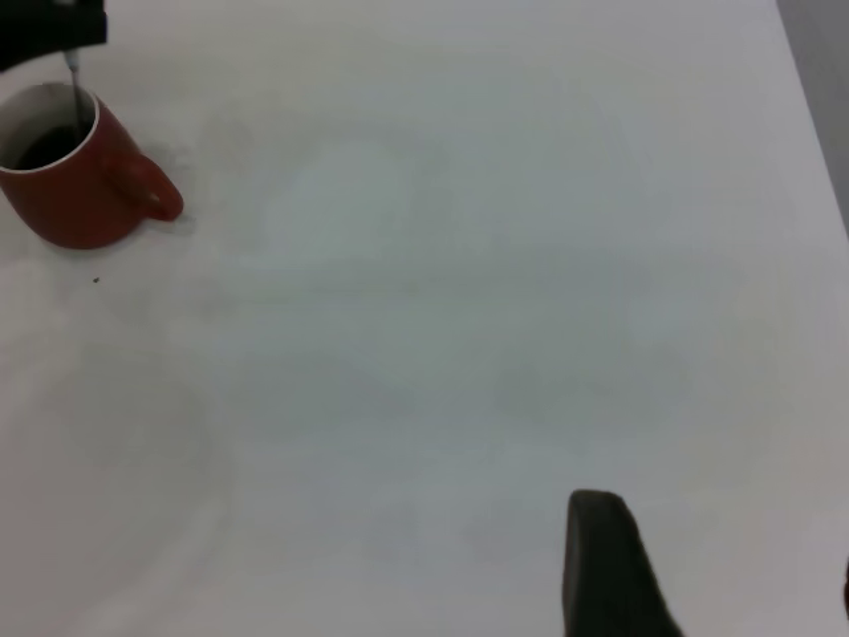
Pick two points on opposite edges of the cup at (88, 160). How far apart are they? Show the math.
Real size ≈ 9.0 cm
Opposite edges: (23, 218), (124, 130)
Size in pixels = √((124 - 23)² + (218 - 130)²) = 134 px
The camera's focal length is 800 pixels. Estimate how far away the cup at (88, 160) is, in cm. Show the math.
Depth = focal length · real size / size in pixels = 800 · 9.0 / 134 = 53.7 cm
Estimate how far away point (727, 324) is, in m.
0.525
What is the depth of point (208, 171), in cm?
61.5
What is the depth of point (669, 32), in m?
0.653
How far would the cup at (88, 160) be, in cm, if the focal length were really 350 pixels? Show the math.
Depth = focal length · real size / size in pixels = 350 · 9.0 / 134 = 23.5 cm
